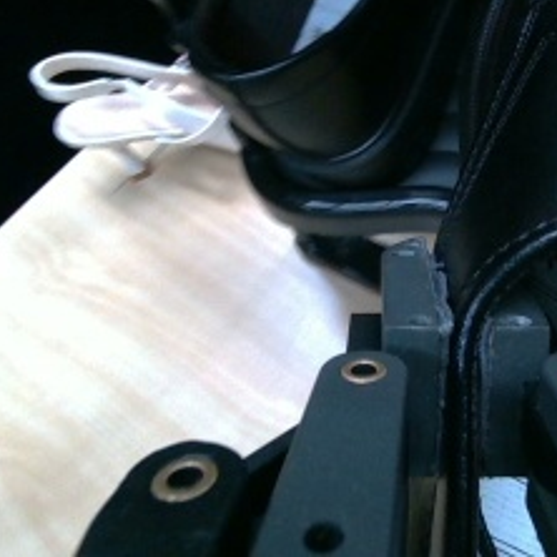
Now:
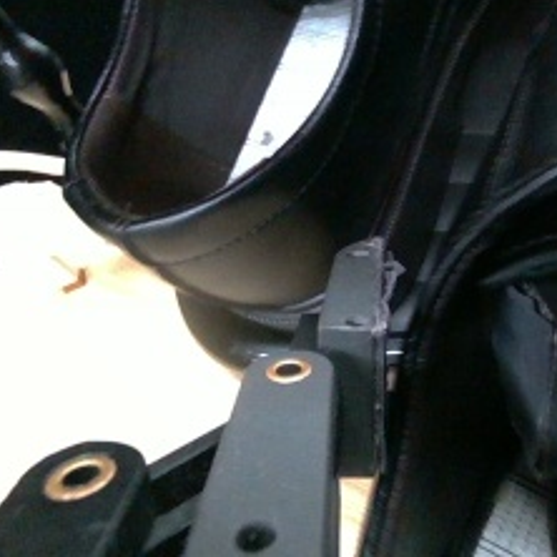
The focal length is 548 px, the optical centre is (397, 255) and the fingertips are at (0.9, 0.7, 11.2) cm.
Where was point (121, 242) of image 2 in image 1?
[227, 87]
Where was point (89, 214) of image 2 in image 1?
[206, 68]
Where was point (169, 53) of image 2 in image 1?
out of view
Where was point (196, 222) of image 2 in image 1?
[278, 75]
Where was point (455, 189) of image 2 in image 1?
[461, 79]
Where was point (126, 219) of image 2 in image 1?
[230, 72]
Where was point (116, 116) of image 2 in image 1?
[214, 5]
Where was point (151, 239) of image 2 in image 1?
[248, 86]
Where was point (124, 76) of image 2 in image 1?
out of view
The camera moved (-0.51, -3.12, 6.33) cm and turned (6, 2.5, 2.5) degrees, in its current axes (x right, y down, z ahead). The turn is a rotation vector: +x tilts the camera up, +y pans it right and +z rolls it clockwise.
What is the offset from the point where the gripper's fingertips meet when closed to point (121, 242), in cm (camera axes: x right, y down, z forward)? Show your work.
Match in image 1: (227, 87)
Lens distortion: small
Corrected for the turn = (227, 87) rotated by (-6, -2.5, -2.5) degrees = (199, 154)
Parallax in y = 154 − 242 = -88 px
Pixels from centre = 154 − 255 = -101 px
Depth = (focal length × move down − pixels from centre × move ahead) / parallax = (548 × (-3.12) − (-101) × 6.33) / (-88) = (-1709.76 − (-639.33)) / (-88) = -1070.43 / (-88) = 12.2 cm
Right of the camera = (x − centre x) × depth / focal length = (121 − 397) × 12.2 / 548 = -6.1 cm
Down from the camera = (y − centre y) × depth / focal length = (242 − 255) × 12.2 / 548 = -0.3 cm
From the fingertips = (right, down, depth) − fingertips = (-6.1, -0.3, 12.2) − (0.9, 0.7, 11.2) = (-7.0, -1.0, 1.0) cm
Between the fingers? no
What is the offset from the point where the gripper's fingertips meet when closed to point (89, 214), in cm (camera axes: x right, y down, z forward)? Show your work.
Match in image 1: (206, 68)
Lens distortion: small
Corrected for the turn = (206, 68) rotated by (-6, -2.5, -2.5) degrees = (178, 136)
Parallax in x = 178 − 89 = 89 px
Pixels from centre = 178 − 397 = -219 px
Depth = (focal length × move right − pixels from centre × move ahead) / parallax = (548 × (-0.51) − (-219) × 6.33) / 89 = (-279.48 − (-1386.27)) / 89 = 1106.79 / 89 = 12.4 cm
Right of the camera = (x − centre x) × depth / focal length = (89 − 397) × 12.4 / 548 = -7.0 cm
Down from the camera = (y − centre y) × depth / focal length = (214 − 255) × 12.4 / 548 = -0.9 cm
From the fingertips = (right, down, depth) − fingertips = (-7.0, -0.9, 12.4) − (0.9, 0.7, 11.2) = (-7.9, -1.6, 1.2) cm
Between the fingers? no
